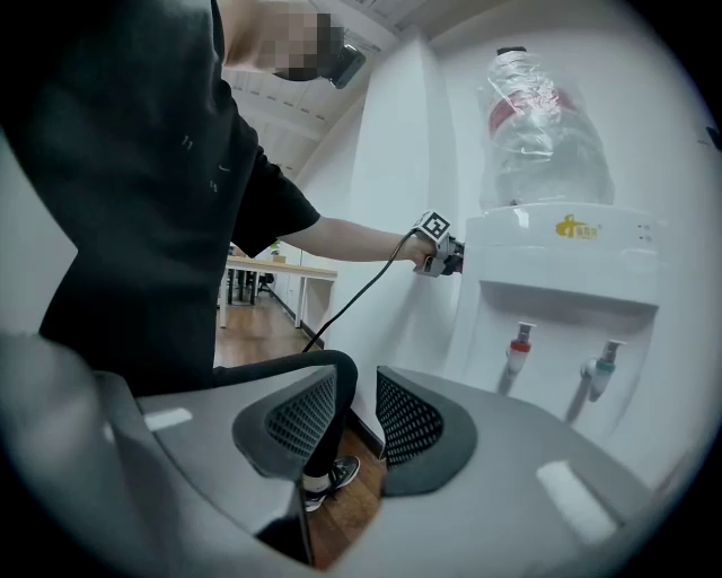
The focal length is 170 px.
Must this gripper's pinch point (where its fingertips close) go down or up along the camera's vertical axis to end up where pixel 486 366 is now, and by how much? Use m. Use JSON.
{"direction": "down", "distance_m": 0.061}

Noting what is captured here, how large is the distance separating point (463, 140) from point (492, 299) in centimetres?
84.2

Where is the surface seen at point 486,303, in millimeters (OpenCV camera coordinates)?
(172, 23, 197)

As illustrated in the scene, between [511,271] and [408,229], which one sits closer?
[511,271]

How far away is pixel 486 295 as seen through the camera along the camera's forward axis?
19.5cm

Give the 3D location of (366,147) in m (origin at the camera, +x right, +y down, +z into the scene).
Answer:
(0.040, -0.798, 0.821)

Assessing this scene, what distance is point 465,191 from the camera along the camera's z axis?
0.58 metres

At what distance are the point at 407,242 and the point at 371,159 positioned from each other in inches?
26.19

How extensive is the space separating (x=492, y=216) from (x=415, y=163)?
0.53 m

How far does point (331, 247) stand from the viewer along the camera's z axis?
0.38m

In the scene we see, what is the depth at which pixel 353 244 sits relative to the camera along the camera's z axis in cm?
38.1

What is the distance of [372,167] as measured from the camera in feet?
2.49

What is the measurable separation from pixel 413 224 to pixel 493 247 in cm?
41.2

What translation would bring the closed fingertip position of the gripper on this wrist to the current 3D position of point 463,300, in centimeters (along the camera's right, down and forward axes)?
(15.0, -3.2, 10.7)

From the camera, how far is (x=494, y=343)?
0.19 metres

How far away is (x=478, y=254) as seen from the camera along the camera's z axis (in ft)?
0.65

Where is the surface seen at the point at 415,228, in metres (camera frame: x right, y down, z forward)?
(0.139, -0.142, 0.396)

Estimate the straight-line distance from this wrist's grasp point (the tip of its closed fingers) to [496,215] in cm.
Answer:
24.8

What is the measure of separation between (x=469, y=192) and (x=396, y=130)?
1.487ft

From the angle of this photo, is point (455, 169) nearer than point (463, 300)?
No

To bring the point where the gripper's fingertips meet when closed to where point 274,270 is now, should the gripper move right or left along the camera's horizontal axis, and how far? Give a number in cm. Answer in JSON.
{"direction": "left", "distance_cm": 57.2}

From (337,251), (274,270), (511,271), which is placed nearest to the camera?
(511,271)

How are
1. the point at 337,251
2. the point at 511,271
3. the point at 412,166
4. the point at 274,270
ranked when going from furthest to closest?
the point at 274,270, the point at 412,166, the point at 337,251, the point at 511,271

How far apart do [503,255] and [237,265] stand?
1232 mm

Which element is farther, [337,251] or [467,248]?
[337,251]

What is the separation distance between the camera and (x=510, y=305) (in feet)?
0.59

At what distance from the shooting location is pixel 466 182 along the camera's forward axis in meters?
0.58
